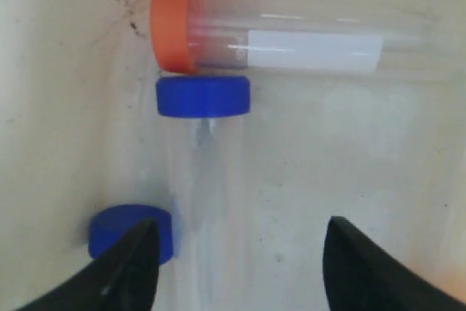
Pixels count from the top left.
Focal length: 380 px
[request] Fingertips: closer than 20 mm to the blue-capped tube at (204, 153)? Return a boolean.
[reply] false
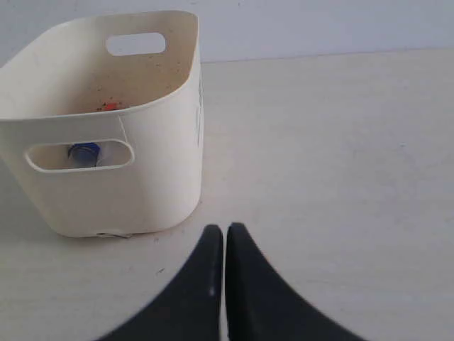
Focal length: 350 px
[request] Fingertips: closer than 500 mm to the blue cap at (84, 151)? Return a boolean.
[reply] true
